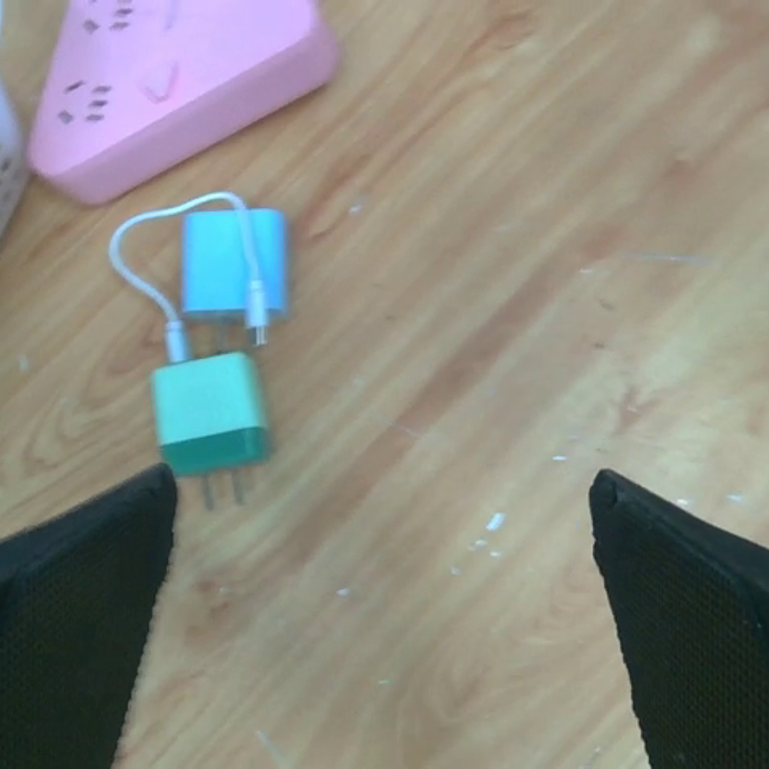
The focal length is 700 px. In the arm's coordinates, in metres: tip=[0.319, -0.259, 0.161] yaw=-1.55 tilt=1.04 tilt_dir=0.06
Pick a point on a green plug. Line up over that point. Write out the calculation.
Green plug: pixel (212, 420)
Going straight down, the gripper lands at: (406, 492)
Gap right in the picture ≈ -0.075 m
Gap up in the picture ≈ 0.027 m
Picture right, in the arm's axes = (cos(yaw), sin(yaw)) = (cos(-1.55), sin(-1.55)) = (0.021, -1.000)
Picture up, in the arm's axes = (-sin(yaw), cos(yaw)) = (1.000, 0.021)
Move = gap right · picture right + gap up · picture up = -0.075 · (0.021, -1.000) + 0.027 · (1.000, 0.021) = (0.025, 0.076) m
Target = tip + move = (0.319, -0.259) + (0.025, 0.076) = (0.344, -0.183) m
Distance to move = √(0.025² + 0.076²) = 0.080 m
Already lined up (within 0.02 m)? 0.080 ≥ 0.02, so no
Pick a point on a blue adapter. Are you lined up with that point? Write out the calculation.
Blue adapter: pixel (233, 261)
Going straight down, the gripper lands at: (406, 492)
Gap right in the picture ≈ -0.070 m
Gap up in the picture ≈ 0.090 m
Picture right, in the arm's axes = (cos(yaw), sin(yaw)) = (cos(-1.55), sin(-1.55)) = (0.021, -1.000)
Picture up, in the arm's axes = (-sin(yaw), cos(yaw)) = (1.000, 0.021)
Move = gap right · picture right + gap up · picture up = -0.070 · (0.021, -1.000) + 0.090 · (1.000, 0.021) = (0.089, 0.072) m
Target = tip + move = (0.319, -0.259) + (0.089, 0.072) = (0.408, -0.187) m
Distance to move = √(0.089² + 0.072²) = 0.114 m
Lined up (within 0.02 m)? 0.114 ≥ 0.02, so no
